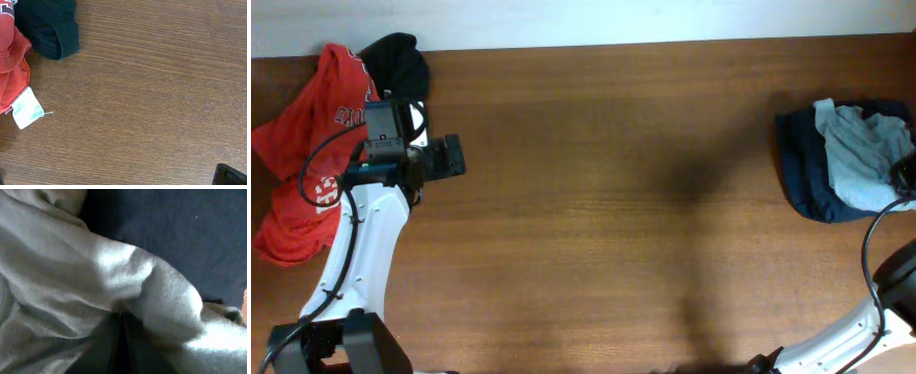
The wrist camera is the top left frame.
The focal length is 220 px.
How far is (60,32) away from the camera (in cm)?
23.6

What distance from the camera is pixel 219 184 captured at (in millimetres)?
93

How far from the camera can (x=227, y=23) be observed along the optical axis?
27.3 centimetres

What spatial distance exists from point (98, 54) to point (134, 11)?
0.231ft

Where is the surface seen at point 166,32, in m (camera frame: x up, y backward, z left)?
(0.071, -0.266, -0.052)

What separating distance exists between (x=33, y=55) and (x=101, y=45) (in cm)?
8.2

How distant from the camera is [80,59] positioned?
0.254 meters

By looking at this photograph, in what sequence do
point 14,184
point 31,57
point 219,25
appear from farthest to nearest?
point 219,25
point 31,57
point 14,184

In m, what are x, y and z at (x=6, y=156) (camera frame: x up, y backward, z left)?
(-0.070, -0.227, 0.128)

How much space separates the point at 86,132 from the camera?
238mm

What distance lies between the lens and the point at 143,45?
0.858ft

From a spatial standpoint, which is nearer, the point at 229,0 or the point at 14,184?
the point at 14,184

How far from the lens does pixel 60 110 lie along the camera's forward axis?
240 millimetres

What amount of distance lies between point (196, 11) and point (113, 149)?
7.64 inches

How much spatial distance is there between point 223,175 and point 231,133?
0.175 meters

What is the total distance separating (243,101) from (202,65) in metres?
0.061

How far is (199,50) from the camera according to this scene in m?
0.264

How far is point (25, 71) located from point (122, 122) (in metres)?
0.123

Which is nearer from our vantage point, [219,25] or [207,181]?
[207,181]

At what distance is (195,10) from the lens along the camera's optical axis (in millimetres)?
275

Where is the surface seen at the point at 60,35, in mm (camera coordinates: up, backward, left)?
(62, -235, 69)

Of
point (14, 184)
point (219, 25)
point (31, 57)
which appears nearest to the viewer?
point (14, 184)

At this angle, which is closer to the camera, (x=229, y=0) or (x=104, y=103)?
(x=104, y=103)
